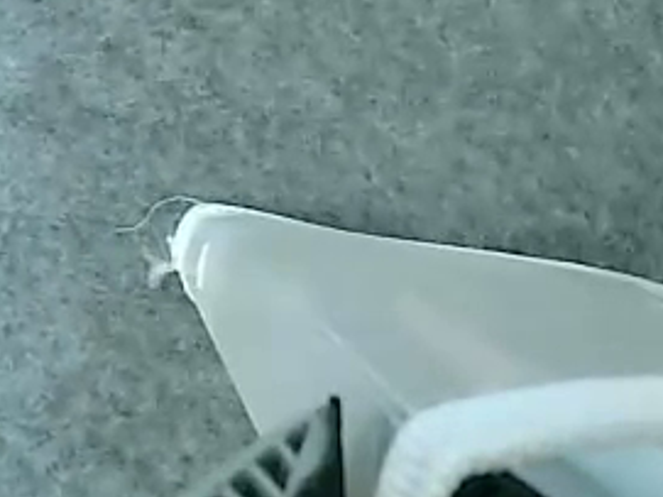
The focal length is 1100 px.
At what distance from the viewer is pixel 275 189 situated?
0.300 m

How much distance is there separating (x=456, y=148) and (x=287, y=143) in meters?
0.047

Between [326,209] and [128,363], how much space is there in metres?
0.065

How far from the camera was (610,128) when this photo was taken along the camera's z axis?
317 mm

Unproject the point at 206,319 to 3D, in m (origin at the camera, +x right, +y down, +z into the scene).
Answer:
(-0.032, 0.019, 0.292)

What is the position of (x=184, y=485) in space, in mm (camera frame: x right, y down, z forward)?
(-37, 61, 285)

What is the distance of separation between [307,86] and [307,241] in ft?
0.146

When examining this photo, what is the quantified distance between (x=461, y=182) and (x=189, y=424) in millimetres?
98

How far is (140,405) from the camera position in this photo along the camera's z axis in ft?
0.941

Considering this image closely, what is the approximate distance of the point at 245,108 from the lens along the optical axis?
0.304 meters

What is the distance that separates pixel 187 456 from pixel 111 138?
0.278ft

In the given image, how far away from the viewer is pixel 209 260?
0.957ft

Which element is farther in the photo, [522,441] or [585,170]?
[585,170]

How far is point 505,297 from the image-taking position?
288 mm

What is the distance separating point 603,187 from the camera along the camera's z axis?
0.312m

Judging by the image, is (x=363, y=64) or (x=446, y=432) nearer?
(x=446, y=432)

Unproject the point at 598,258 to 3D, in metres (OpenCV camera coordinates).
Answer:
(0.076, 0.003, 0.309)

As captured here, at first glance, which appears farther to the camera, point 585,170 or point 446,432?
point 585,170

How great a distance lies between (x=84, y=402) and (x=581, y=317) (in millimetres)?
129

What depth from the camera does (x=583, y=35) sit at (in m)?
0.321

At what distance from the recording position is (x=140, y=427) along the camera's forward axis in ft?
0.938
